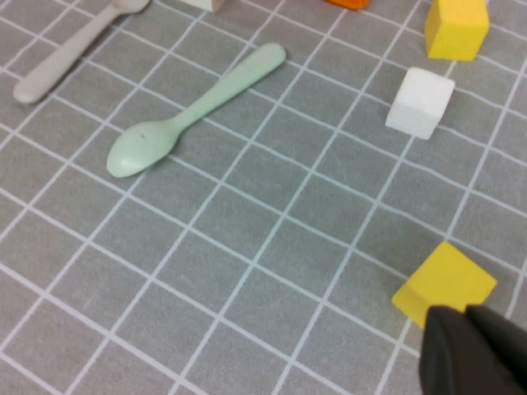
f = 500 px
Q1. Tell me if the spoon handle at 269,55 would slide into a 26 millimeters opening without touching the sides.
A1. Yes.

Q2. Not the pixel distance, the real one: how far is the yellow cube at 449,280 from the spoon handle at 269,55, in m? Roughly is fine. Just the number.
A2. 0.21

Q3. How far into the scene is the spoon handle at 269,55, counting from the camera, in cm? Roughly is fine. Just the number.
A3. 37

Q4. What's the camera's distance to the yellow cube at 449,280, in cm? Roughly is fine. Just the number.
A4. 26

